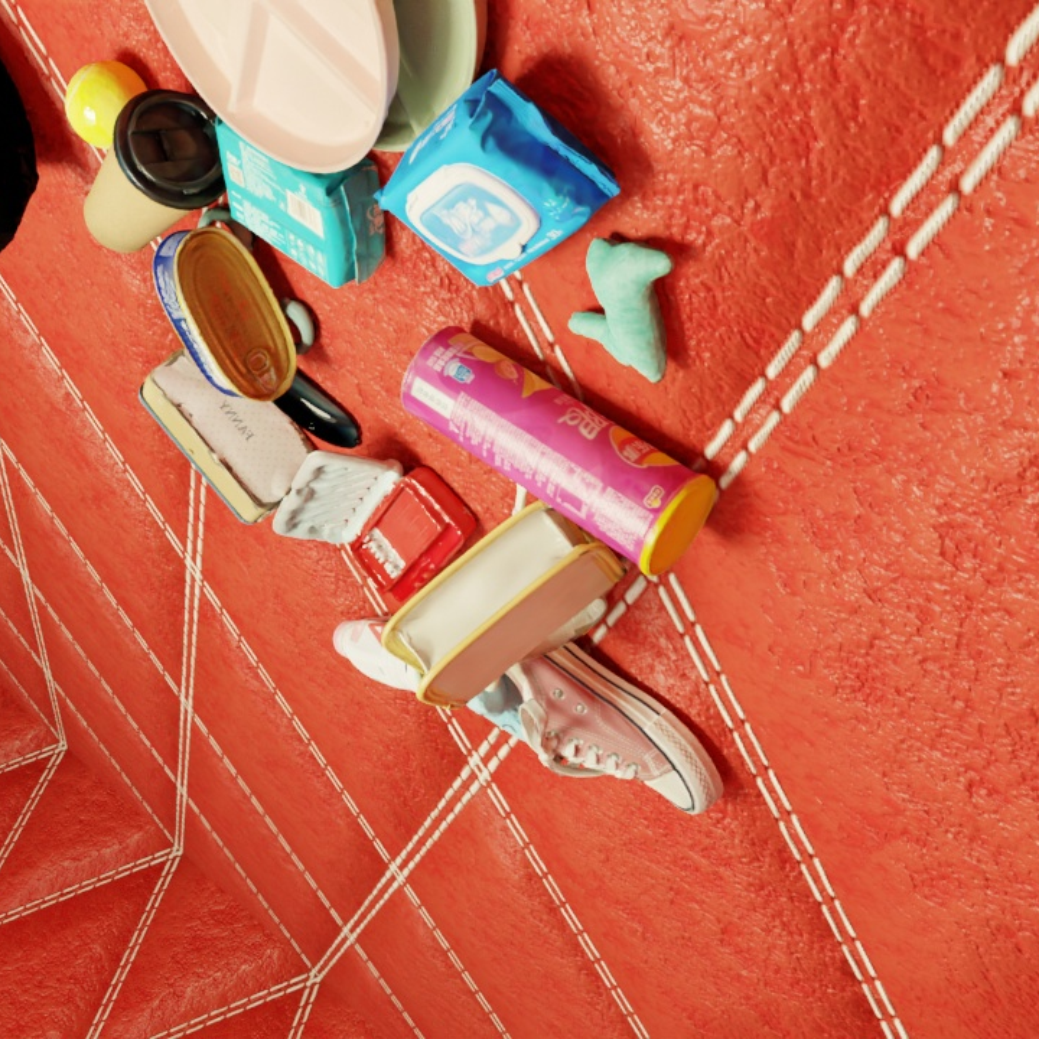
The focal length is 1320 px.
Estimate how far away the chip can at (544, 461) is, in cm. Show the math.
Edge pixels: (419, 348), (693, 537)
Physical size across the view ≈ 21.7 cm
Size in pixels = √((693 - 419)² + (537 - 348)²) = 333 px
Depth = focal length · physical size / size in pixels = 1320 · 21.7 / 333 = 86.0 cm
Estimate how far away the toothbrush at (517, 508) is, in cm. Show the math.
Edge pixels: (527, 492), (499, 680)
Physical size across the view ≈ 14.3 cm
Size in pixels = √((527 - 499)² + (680 - 492)²) = 190 px
Depth = focal length · physical size / size in pixels = 1320 · 14.3 / 190 = 99.3 cm
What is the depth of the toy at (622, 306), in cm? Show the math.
Edge pixels: (648, 246), (648, 380)
Physical size across the view ≈ 7.7 cm
Size in pixels = 380 - 246 = 134 px
Depth = focal length · physical size / size in pixels = 1320 · 7.7 / 134 = 75.9 cm
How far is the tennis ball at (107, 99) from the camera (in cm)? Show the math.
Edge pixels: (121, 62), (77, 135)
Physical size across the view ≈ 6.6 cm
Size in pixels = √((121 - 77)² + (135 - 62)²) = 85 px
Depth = focal length · physical size / size in pixels = 1320 · 6.6 / 85 = 102.5 cm
